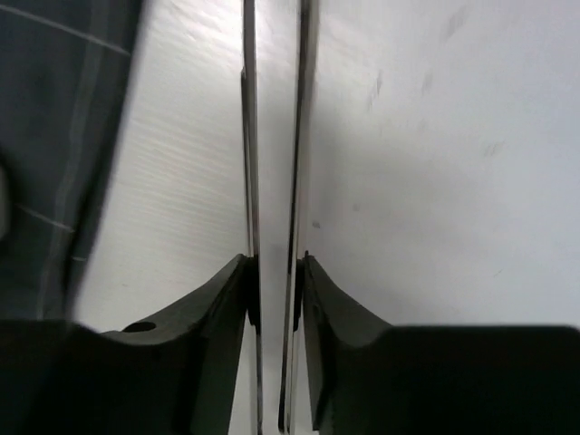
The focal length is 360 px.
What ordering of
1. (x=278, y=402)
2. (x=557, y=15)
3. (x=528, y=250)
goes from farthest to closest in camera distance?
(x=278, y=402)
(x=528, y=250)
(x=557, y=15)

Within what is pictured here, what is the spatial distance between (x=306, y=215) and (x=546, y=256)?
13.2cm

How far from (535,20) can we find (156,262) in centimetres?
21.5

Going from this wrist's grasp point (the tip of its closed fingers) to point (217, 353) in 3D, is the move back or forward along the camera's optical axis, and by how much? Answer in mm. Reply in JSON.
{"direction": "back", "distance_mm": 67}

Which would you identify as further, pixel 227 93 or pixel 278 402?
pixel 278 402

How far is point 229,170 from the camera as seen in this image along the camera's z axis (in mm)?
176

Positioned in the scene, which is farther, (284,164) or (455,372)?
(284,164)

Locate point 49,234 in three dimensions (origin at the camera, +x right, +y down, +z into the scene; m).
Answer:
(-0.122, 0.006, 0.178)

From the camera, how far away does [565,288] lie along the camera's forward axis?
7.72 inches

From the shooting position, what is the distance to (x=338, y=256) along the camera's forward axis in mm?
191

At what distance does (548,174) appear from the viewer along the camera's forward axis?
0.579 ft

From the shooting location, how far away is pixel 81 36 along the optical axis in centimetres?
15.4

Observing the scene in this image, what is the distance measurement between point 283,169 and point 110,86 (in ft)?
0.288

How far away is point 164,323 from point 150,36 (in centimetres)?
13.5

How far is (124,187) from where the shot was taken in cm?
17.8

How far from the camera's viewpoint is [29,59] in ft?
0.518

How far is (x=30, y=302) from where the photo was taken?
192 mm

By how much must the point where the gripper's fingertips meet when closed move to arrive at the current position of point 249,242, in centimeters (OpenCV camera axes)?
(-1.5, -0.6, 3.9)

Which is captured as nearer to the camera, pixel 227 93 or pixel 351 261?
pixel 227 93

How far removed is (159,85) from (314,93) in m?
0.072

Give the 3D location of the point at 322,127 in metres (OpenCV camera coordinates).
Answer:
(0.015, -0.046, 0.170)

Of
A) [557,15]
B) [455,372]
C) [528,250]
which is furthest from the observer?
[528,250]

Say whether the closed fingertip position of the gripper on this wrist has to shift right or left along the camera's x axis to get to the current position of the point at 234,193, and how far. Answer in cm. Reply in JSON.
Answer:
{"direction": "left", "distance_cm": 2.2}

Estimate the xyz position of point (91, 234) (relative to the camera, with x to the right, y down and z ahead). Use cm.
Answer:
(-10.4, 0.6, 18.4)

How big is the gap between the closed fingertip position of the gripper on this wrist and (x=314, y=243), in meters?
0.044

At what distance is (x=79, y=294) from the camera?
0.642ft
